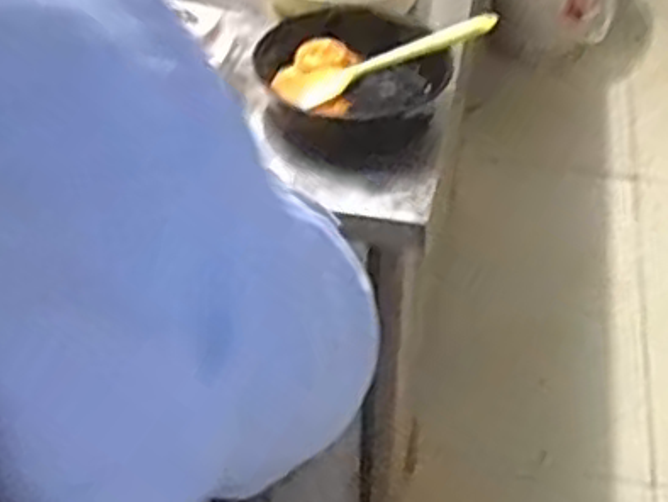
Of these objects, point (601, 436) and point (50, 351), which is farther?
point (601, 436)

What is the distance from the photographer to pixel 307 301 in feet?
1.154

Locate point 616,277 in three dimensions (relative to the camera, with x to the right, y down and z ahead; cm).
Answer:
(57.5, 5.3, 201.7)

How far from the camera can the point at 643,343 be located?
1.911m

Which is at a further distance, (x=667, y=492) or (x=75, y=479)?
(x=667, y=492)

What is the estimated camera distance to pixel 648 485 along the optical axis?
66.40 inches

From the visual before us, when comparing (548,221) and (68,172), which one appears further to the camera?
(548,221)

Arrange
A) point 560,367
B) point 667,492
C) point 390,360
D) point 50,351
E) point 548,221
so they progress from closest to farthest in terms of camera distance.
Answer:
point 50,351 → point 390,360 → point 667,492 → point 560,367 → point 548,221

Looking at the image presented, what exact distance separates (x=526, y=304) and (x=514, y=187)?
0.265m

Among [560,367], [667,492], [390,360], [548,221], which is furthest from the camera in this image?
[548,221]

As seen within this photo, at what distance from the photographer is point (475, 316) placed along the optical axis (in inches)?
75.37

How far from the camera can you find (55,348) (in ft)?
0.648

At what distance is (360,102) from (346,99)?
0.016 m

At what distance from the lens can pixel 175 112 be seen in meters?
0.232

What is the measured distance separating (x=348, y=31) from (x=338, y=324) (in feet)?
2.797

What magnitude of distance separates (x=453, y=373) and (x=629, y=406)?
32.3cm

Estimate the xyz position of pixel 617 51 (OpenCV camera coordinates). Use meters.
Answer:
(0.742, -0.519, 2.528)

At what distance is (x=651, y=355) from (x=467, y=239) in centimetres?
41.6

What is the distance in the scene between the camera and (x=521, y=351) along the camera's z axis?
1.880m

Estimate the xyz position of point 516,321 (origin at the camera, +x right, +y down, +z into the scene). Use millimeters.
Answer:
(351, 133, 1918)

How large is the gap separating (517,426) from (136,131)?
1.617 metres

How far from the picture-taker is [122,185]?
215 mm

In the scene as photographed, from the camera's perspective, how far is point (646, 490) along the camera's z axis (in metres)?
1.678
